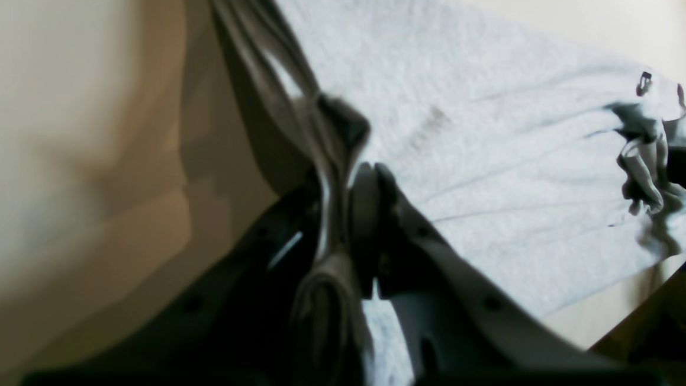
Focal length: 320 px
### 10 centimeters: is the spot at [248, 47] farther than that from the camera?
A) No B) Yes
B)

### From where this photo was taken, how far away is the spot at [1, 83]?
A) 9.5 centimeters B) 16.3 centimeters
A)

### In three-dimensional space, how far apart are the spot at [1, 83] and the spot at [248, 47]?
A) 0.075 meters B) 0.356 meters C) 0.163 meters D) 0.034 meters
A)

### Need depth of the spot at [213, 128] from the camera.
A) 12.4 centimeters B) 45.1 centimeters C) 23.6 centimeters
A)

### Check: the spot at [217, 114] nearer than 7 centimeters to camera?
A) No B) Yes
A)

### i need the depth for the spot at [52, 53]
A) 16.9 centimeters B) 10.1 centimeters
B)

